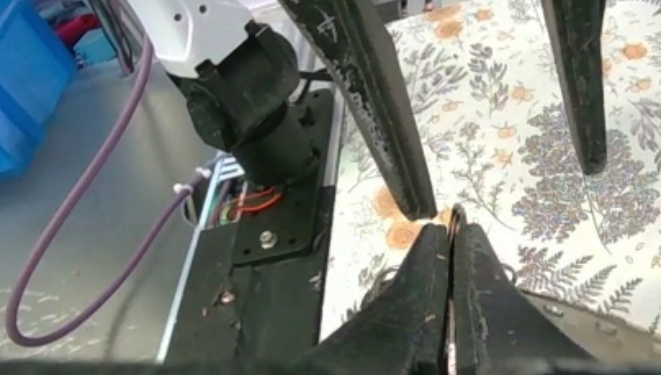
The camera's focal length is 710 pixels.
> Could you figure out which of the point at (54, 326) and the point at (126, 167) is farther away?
It's the point at (126, 167).
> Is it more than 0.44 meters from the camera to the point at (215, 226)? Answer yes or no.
Yes.
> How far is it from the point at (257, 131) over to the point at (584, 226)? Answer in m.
Close to 0.264 meters.
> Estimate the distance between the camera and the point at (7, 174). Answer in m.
Estimated at 0.842 meters.
